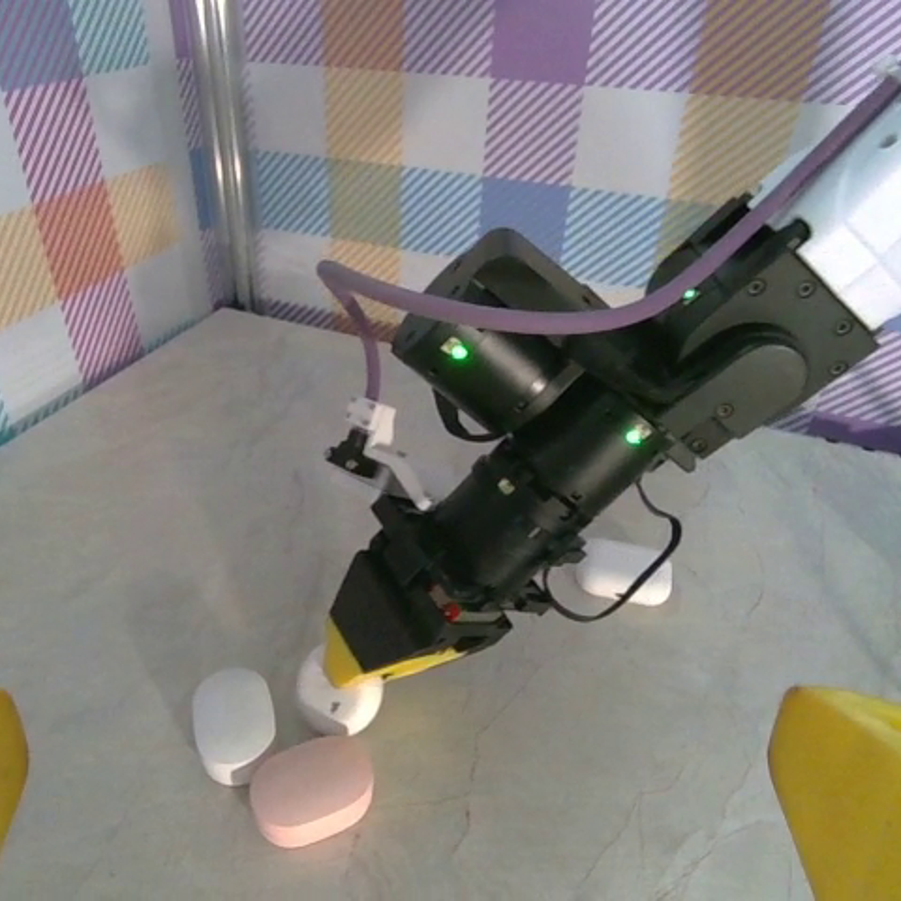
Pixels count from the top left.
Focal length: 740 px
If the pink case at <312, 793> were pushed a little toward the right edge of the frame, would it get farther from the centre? no
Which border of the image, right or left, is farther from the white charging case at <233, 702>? right
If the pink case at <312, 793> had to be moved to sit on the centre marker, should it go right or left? right
